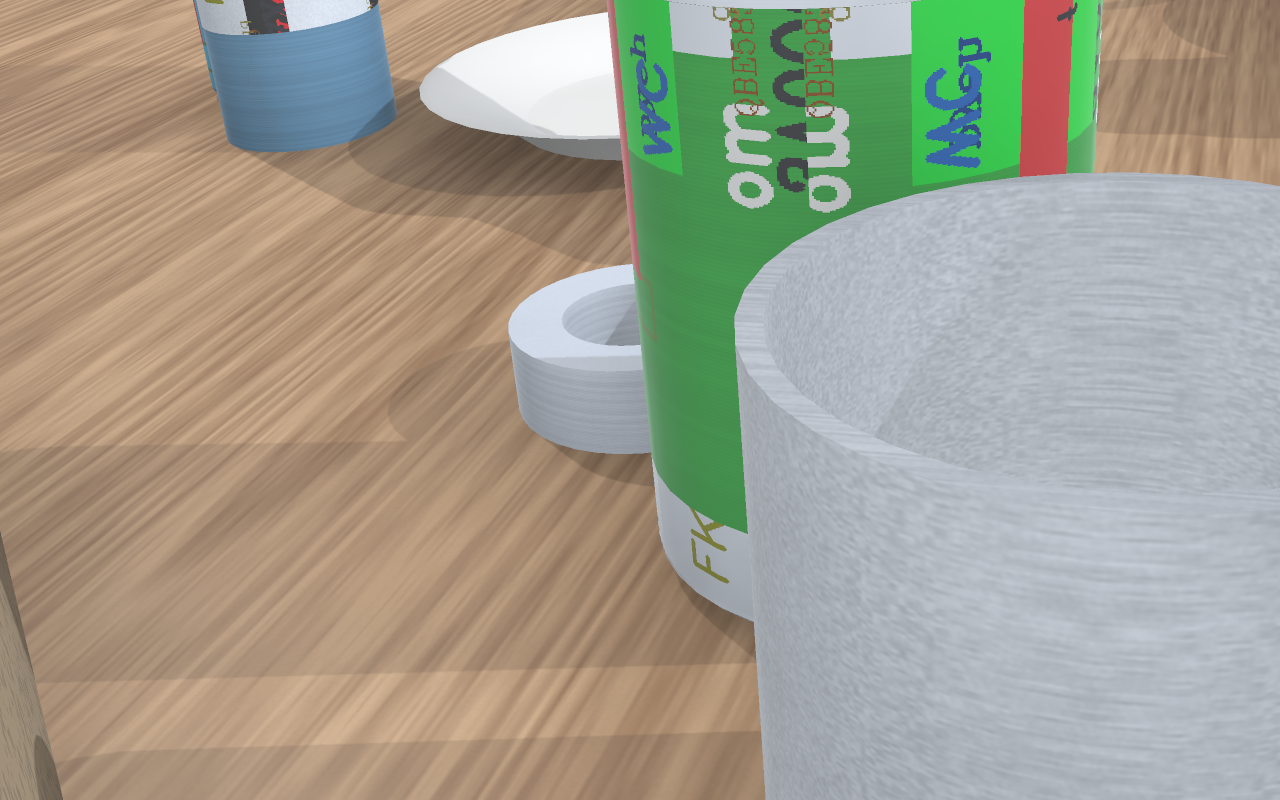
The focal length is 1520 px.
Question: What's the camera's distance to the surface at (1239, 412)?
Answer: 191 mm

Question: What's the camera's distance to the surface at (183, 18)?
Answer: 715 mm

Question: What's the camera's distance to the surface at (1200, 401)?
Answer: 194 mm

Question: What's the camera's distance to the surface at (609, 75)?
Answer: 548 mm

Question: What's the camera's distance to the surface at (1059, 666)?
Answer: 130 mm

Question: What's the camera's distance to the surface at (1122, 24)?
Answer: 562 mm

Question: The surface at (679, 397): more than 500 mm from the lens or not?
Answer: No

Question: Give an estimate of the distance between the surface at (679, 397) and the surface at (1122, 24).
Answer: 389 mm

